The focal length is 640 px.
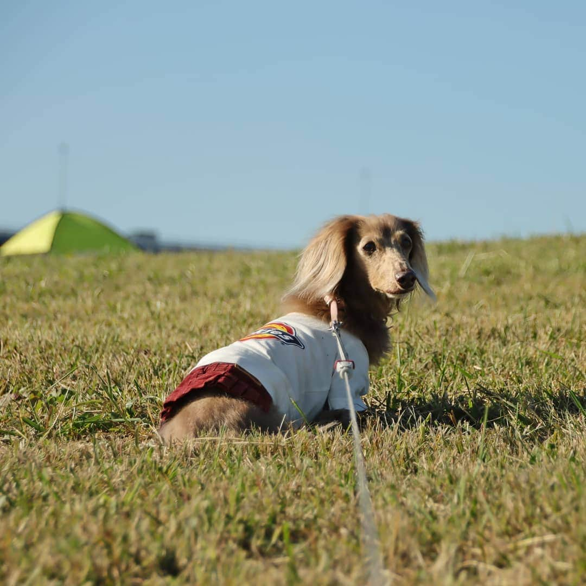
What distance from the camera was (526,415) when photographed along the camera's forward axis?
3.16 meters

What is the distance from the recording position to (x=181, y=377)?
3.84 m

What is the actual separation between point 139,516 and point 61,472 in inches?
22.3

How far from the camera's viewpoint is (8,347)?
174 inches

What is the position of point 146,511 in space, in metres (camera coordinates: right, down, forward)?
(-0.45, 0.67, 1.97)

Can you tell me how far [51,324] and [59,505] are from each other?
3573 mm

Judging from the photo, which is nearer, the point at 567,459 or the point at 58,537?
the point at 58,537

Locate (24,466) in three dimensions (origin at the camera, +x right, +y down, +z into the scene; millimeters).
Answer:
(-1013, 657, 2422)

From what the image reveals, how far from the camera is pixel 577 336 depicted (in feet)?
15.4

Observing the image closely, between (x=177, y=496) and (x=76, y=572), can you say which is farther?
(x=177, y=496)

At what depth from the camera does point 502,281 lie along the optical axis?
7.53 m

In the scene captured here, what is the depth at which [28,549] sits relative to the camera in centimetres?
174

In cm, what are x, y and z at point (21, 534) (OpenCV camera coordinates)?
(-76, 68, 180)

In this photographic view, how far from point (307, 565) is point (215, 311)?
407 centimetres

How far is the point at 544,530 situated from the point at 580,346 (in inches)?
118

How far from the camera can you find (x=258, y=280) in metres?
7.86

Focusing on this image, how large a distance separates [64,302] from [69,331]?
5.52ft

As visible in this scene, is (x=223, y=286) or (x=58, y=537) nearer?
(x=58, y=537)

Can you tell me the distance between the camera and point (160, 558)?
67.6 inches

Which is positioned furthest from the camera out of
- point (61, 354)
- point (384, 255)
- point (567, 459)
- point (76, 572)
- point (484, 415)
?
point (61, 354)

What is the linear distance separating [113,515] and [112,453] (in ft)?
2.52

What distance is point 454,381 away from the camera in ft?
12.4

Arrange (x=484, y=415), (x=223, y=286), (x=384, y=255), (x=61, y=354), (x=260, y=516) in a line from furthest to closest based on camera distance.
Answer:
(x=223, y=286) → (x=61, y=354) → (x=384, y=255) → (x=484, y=415) → (x=260, y=516)
